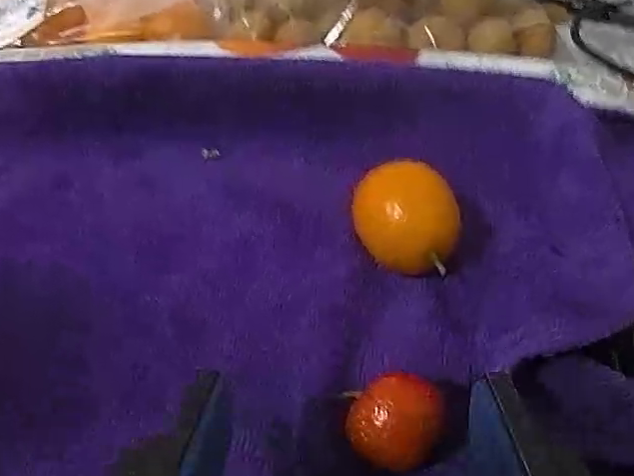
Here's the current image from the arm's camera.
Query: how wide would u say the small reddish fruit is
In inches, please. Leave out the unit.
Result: 0.8
